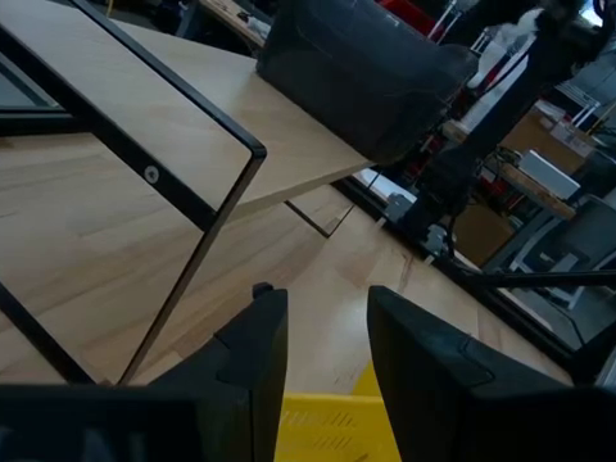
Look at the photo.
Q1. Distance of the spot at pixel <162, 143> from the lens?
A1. Roughly 0.193 meters

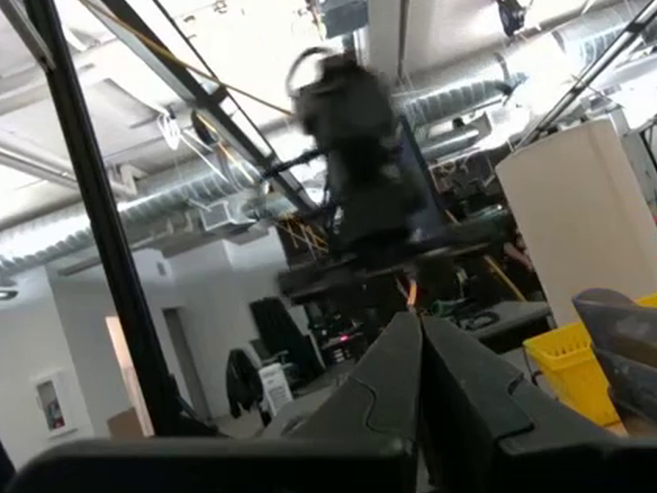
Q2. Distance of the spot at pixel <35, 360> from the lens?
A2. Roughly 4.692 meters

